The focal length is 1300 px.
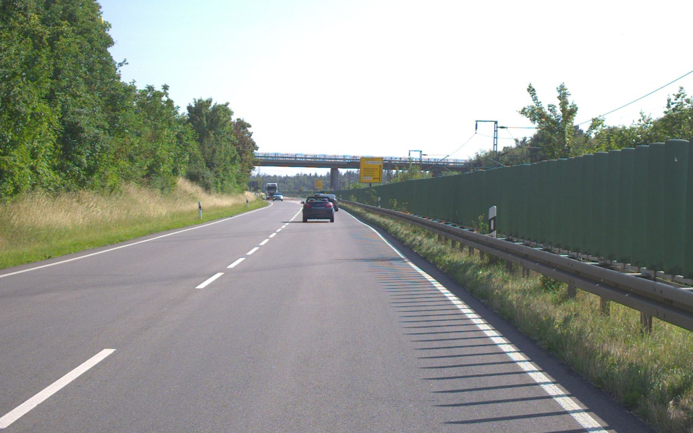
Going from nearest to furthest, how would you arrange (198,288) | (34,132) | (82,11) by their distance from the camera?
(198,288) < (34,132) < (82,11)

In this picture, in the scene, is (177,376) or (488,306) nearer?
(177,376)

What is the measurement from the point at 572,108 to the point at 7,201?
63.5 ft

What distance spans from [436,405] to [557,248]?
951 centimetres

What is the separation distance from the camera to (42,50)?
144 ft

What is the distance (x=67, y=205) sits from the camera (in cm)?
4606

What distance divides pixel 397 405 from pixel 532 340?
435cm

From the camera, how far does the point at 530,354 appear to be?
1232 centimetres

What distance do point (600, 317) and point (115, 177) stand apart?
49.4 m

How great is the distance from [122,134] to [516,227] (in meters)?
34.6

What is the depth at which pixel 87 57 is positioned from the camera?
53.3 meters

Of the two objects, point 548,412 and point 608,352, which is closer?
point 548,412

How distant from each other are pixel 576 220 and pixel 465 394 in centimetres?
747

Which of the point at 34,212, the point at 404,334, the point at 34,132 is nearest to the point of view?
the point at 404,334

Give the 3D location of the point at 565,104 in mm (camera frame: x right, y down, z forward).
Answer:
(5506, -2801, 32787)

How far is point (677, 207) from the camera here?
1161cm

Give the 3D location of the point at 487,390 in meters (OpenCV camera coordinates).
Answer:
(1.10, 1.34, 10.12)

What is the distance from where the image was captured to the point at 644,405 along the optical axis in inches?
362

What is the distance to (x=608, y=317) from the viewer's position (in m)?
14.1

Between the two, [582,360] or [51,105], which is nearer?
[582,360]

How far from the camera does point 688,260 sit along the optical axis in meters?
11.5

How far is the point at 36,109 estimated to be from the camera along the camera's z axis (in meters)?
41.2

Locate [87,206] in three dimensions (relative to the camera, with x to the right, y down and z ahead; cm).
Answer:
(-982, -39, 4952)
